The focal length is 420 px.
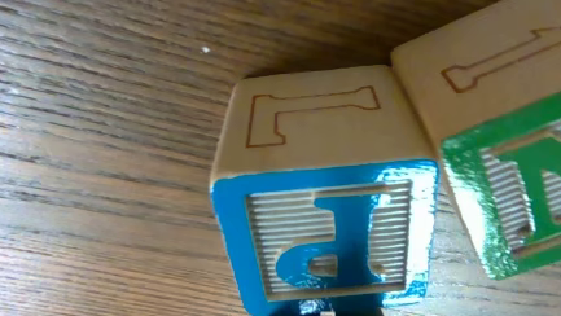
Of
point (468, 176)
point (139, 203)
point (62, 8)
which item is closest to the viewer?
point (468, 176)

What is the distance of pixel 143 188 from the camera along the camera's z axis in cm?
9.4

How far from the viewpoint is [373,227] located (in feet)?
0.190

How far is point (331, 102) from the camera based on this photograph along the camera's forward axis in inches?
2.56

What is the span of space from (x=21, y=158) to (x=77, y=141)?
0.52 inches

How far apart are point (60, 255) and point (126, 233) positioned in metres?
0.019

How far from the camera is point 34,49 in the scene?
0.251 feet

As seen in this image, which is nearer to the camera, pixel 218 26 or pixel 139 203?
pixel 218 26

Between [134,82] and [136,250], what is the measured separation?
4.5 cm

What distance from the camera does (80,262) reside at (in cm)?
10.8

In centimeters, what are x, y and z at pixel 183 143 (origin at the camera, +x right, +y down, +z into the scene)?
(-2.0, -0.3, 8.7)

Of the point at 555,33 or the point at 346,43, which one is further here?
the point at 346,43

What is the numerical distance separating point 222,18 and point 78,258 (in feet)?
0.235

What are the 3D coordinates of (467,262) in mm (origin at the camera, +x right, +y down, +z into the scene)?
(48, 27, 106)

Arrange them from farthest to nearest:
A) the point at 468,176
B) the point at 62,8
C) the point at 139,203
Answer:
the point at 139,203
the point at 62,8
the point at 468,176

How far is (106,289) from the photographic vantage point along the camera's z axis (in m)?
0.114

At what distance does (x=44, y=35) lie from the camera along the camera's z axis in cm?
7.5

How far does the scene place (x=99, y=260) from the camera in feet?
0.354

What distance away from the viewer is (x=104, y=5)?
2.82 inches

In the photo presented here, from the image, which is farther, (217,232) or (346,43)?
(217,232)

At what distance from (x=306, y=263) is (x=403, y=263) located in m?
0.014

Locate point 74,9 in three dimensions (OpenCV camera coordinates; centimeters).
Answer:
(-3.5, -2.5, 7.2)
